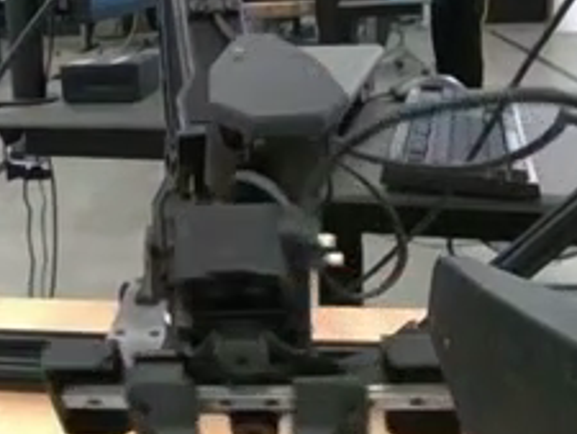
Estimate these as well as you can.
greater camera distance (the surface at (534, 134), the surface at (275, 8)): The surface at (275, 8)
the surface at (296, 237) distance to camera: 34.5 cm
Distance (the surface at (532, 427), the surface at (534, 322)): 1.1 cm
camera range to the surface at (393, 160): 95.6 cm
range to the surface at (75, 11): 94.3 cm
